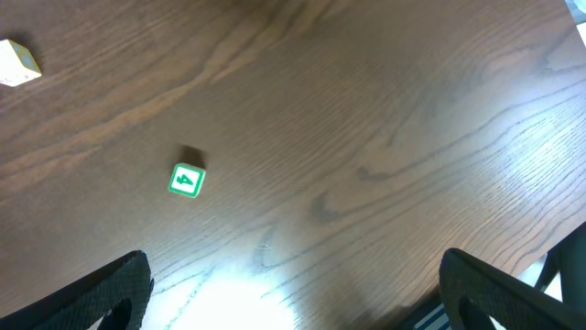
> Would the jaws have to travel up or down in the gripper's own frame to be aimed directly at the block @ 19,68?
Up
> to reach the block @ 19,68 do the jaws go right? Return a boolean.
False
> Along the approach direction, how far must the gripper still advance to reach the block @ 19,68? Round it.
~22 centimetres
